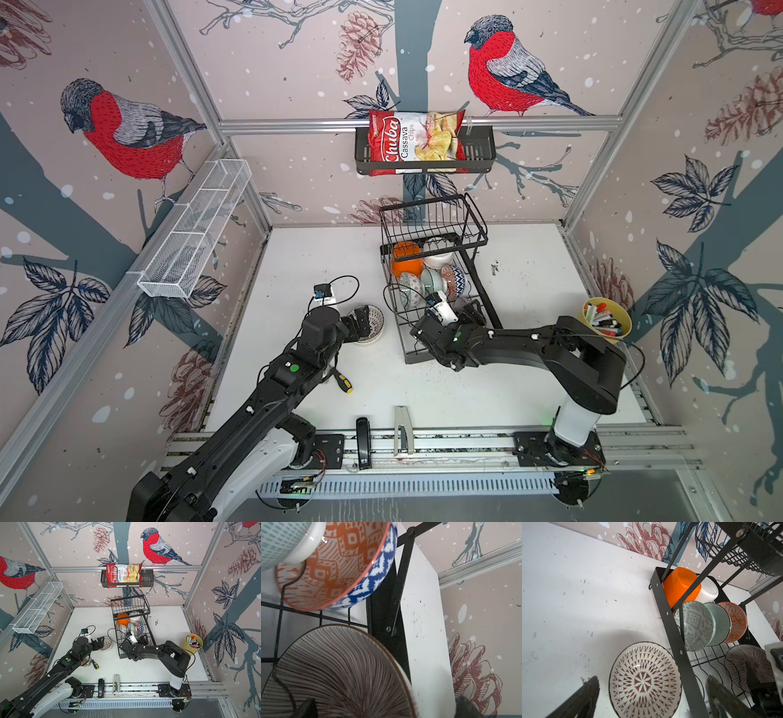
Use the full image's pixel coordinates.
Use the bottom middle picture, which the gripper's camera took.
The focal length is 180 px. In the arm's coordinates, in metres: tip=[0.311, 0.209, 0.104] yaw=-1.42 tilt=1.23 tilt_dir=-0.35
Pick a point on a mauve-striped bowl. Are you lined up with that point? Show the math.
Mauve-striped bowl: at (347, 683)
Where the gripper would land if it went straight down: (384, 706)
Offset right in the picture ≈ 0.015 m (measured in the arm's xy plane; from this camera angle, the point appears left of the landing spot)
Offset up in the picture ≈ 0.015 m
Picture right, in the arm's axes = (cos(yaw), sin(yaw)) = (cos(-1.42), sin(-1.42)) = (0.150, -0.989)
Picture up, in the arm's axes = (-sin(yaw), cos(yaw)) = (0.989, 0.150)
Move = offset right · picture right + offset up · picture up = 0.015 · (0.150, -0.989) + 0.015 · (0.989, 0.150) = (0.017, -0.013) m
Goal = tip + move = (0.311, 0.209) + (0.017, -0.013) = (0.328, 0.196) m
Distance to move = √(0.017² + (-0.013)²) = 0.021 m
Lined up (within 0.02 m)? 0.021 ≥ 0.02, so no
